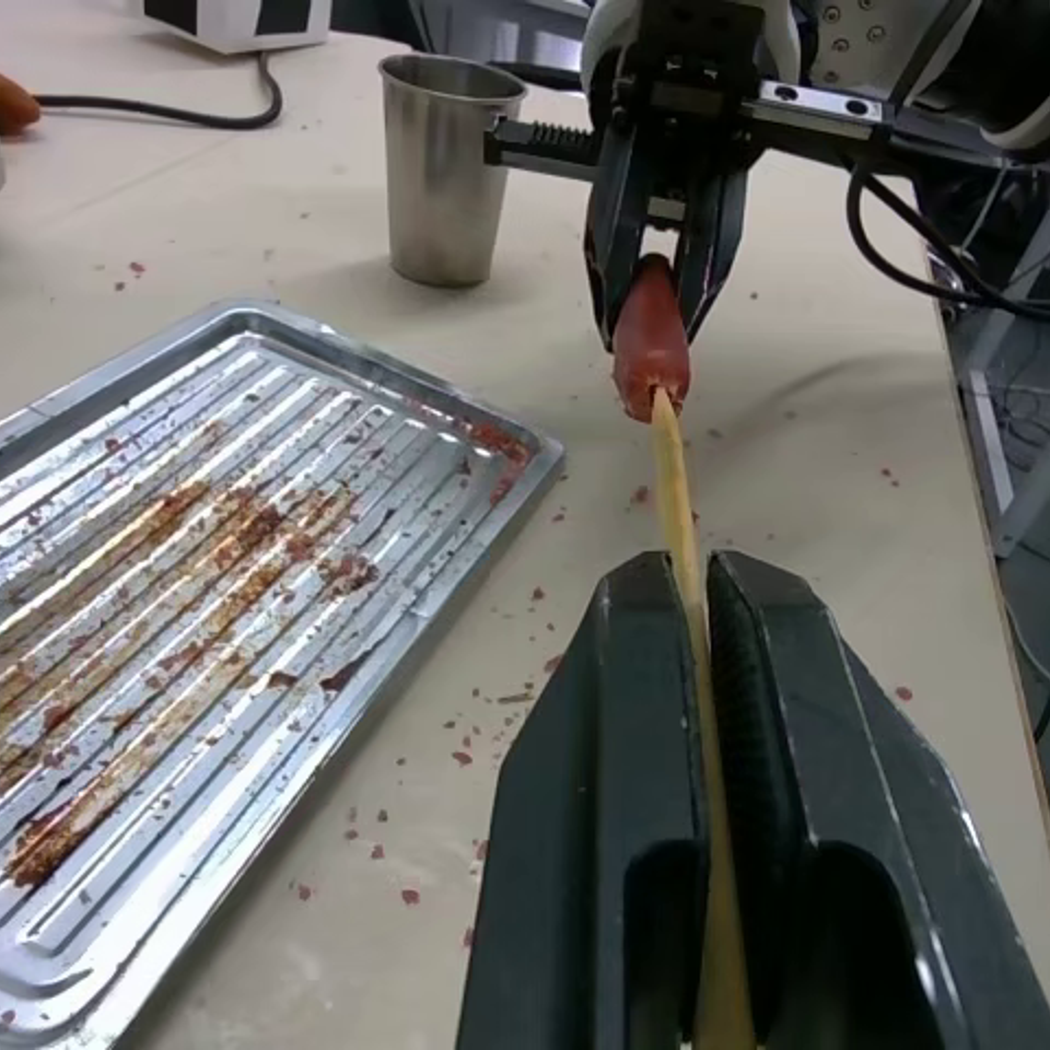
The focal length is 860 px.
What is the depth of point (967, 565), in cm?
29.4
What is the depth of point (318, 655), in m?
0.216
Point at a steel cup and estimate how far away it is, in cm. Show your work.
Location: (445, 169)
Opposite edges: (417, 284), (455, 59)
Apparent span = √((455 − 417)² + (284 − 59)²) = 228 px
Real span ≈ 10.0 cm
Depth = focal length × real span / apparent span = 860 × 10.0 / 228 = 37.7 cm
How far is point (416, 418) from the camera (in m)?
0.300
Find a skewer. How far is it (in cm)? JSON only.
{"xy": [674, 493], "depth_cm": 13.9}
